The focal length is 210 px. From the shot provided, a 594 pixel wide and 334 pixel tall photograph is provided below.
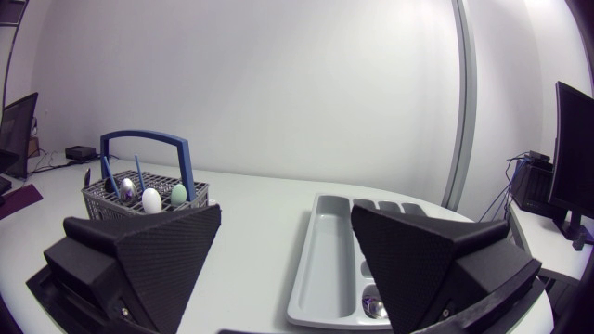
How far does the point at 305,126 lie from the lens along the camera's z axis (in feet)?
2.57

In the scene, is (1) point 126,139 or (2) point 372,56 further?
(1) point 126,139

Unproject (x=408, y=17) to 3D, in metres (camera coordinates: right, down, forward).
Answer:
(0.524, -0.607, 0.659)

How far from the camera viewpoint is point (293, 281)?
290 mm

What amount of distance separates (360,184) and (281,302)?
2.151 feet

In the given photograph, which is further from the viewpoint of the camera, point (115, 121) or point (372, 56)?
point (115, 121)

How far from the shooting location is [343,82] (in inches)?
29.20

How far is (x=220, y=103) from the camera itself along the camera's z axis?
77.8cm

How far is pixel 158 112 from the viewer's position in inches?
31.32

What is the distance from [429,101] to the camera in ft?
2.40

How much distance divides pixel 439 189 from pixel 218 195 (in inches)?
36.95

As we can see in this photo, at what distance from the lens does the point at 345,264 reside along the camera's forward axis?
327 mm

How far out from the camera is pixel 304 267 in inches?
10.71

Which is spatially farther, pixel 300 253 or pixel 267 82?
pixel 267 82

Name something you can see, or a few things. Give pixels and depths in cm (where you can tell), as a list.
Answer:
- basket (139, 197)
- tray (319, 269): 31.8 cm

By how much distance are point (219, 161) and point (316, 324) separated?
73.3 cm

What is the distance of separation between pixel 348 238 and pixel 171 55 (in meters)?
0.94

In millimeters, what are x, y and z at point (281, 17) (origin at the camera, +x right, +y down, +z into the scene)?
(-26, -544, 695)
